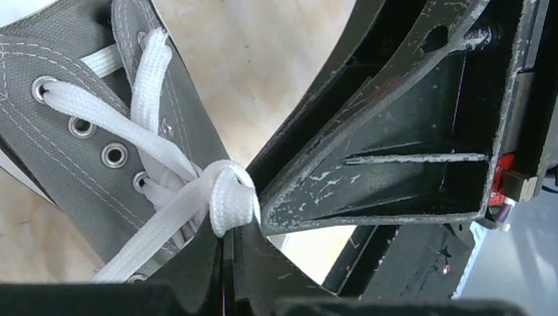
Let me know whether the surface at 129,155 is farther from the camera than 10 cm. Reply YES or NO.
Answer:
YES.
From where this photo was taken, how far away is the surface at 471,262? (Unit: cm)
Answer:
45.1
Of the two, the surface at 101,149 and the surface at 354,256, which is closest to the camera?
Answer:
surface at 101,149
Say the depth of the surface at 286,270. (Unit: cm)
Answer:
9.0
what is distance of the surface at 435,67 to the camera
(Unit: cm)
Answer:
14.8
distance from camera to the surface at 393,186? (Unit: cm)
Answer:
16.0
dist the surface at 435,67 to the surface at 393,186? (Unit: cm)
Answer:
4.3
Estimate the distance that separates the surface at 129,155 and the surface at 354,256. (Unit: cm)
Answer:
23.3
